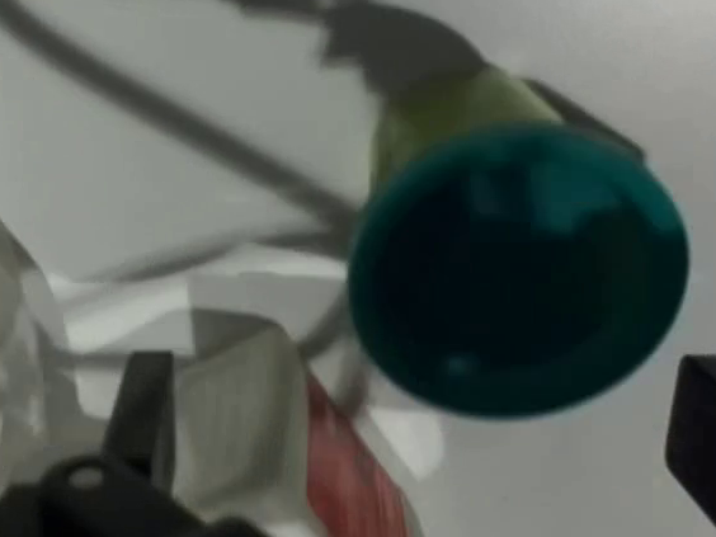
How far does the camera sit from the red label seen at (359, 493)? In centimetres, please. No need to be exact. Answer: About 20 cm.
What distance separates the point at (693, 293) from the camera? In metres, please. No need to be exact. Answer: About 0.21 m.
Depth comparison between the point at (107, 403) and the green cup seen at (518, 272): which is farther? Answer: The point at (107, 403).
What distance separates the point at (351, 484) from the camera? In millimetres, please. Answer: About 200 mm.
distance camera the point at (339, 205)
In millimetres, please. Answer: About 198 mm.
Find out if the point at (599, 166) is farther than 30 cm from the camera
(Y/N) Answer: N.
